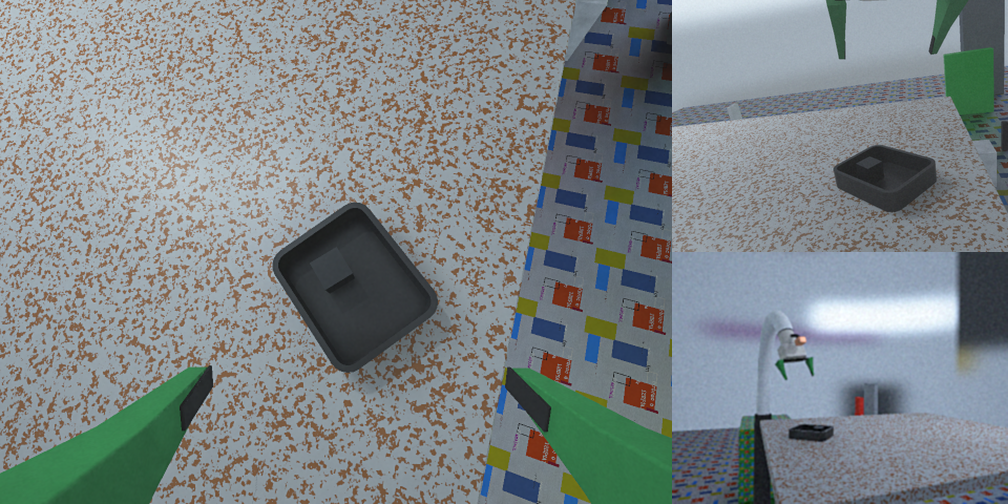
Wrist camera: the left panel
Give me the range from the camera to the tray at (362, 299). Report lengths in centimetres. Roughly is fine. 33
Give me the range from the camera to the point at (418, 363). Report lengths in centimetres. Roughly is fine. 31
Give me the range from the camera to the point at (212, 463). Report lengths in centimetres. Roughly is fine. 31
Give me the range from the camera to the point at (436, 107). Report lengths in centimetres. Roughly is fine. 38
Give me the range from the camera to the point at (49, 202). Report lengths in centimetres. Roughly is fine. 42
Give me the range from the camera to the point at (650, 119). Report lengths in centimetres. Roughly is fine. 117
